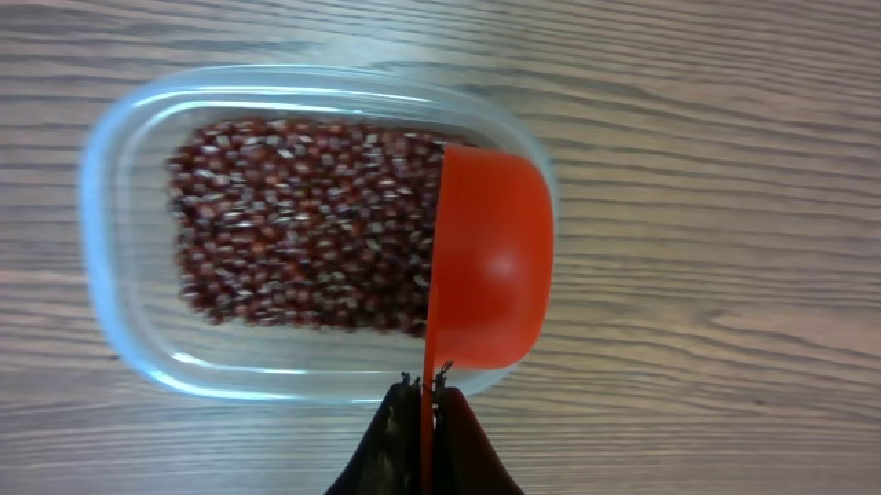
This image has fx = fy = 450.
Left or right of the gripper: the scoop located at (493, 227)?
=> right
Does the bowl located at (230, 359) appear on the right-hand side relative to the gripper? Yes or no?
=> No
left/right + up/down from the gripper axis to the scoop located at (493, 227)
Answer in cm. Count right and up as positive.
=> (1.3, 3.3)
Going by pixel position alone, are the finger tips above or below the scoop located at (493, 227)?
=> Below
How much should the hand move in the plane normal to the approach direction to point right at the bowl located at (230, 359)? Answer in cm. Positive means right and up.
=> (-11.1, -8.3)
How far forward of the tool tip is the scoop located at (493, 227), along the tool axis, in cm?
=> 2.2
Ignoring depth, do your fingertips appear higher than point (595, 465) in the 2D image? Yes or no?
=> Yes
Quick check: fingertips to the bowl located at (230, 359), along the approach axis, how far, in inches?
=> 4.7
